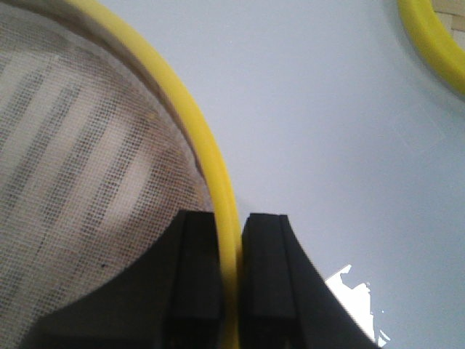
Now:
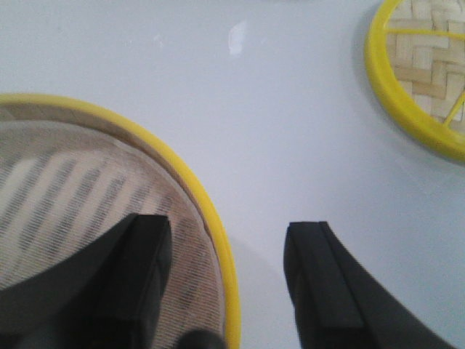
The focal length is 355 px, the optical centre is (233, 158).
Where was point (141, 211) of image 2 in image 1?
[104, 136]
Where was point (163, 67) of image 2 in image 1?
out of view
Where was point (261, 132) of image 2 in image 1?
[258, 52]
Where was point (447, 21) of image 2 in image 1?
out of view
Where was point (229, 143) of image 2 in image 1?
[219, 63]
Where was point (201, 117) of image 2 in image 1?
[184, 28]
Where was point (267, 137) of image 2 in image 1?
[265, 58]
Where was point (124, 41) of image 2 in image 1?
out of view
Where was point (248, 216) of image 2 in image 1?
[238, 152]
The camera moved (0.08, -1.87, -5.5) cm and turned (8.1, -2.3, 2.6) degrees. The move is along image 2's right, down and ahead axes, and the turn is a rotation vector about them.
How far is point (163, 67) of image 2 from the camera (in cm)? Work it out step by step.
In image 1: out of view, so can't triangulate
Depth ≈ 36.3 cm
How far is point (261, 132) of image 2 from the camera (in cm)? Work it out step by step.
In image 1: (258, 52)
Lens distortion: small
Without the rotation = (258, 52) rotated by (-8.1, 2.3, -2.6) degrees = (268, 103)
Disparity in y = 103 - 132 = -29 px
Pixels from centre = 103 - 158 = -55 px
Depth = (focal length · move down - pixels from centre · move ahead) / disparity = (355 · (-1.87) - (-55) · (-5.5)) / (-29) = (-663.85 - 302.5) / (-29) = -966.35 / (-29) = 33.3 cm
